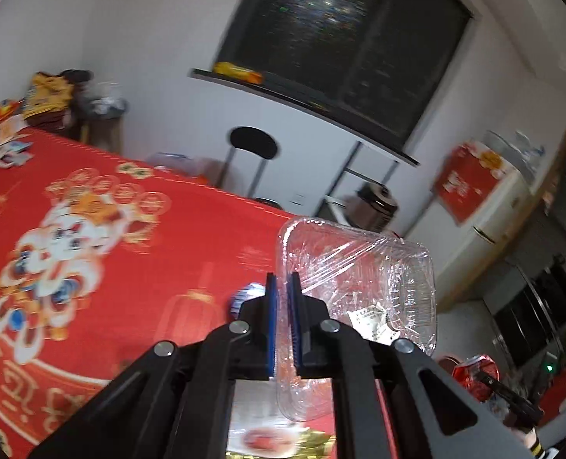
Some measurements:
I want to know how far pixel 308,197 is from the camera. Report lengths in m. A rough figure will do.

about 1.6 m

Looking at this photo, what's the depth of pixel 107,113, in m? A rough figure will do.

about 0.8 m

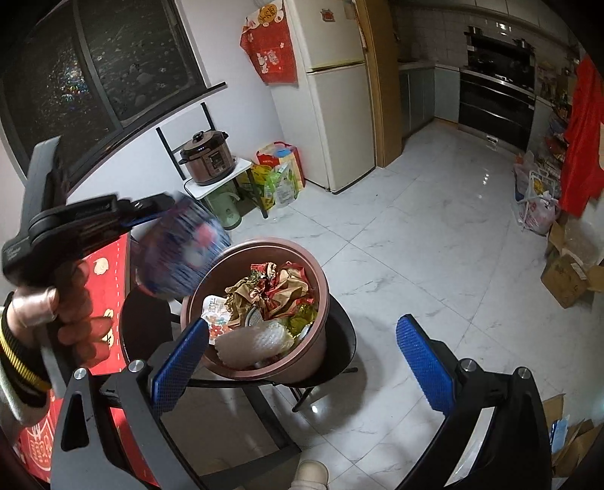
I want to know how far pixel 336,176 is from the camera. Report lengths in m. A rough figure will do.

about 1.5 m

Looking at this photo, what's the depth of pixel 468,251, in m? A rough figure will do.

about 1.1 m

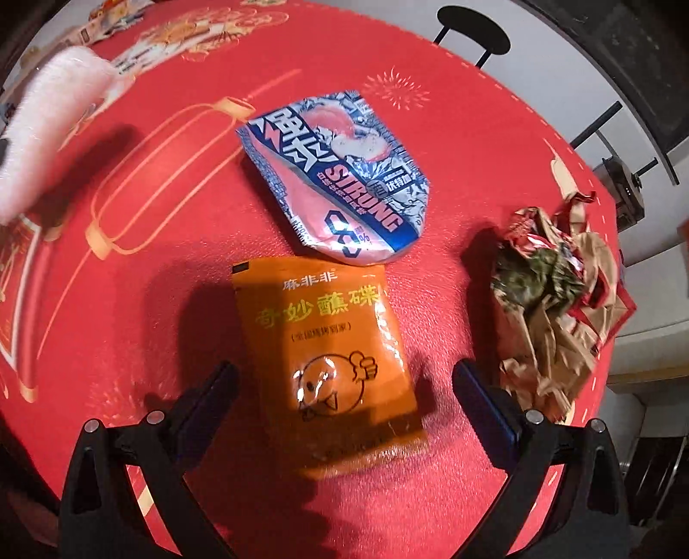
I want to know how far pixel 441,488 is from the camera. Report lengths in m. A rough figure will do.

about 0.1 m

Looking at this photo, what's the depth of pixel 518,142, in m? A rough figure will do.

about 0.2 m

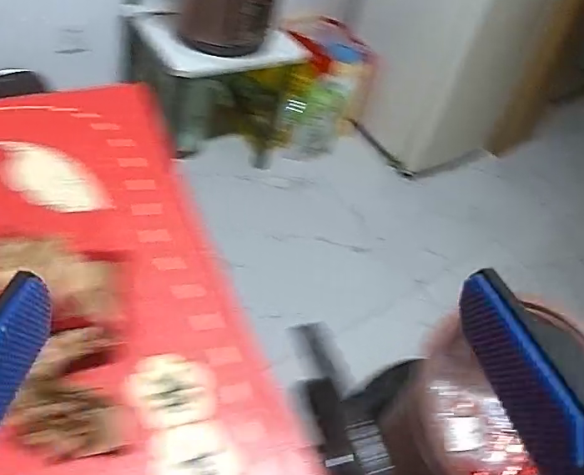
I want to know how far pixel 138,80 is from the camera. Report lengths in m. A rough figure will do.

about 1.5 m

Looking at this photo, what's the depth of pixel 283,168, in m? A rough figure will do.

about 1.6 m

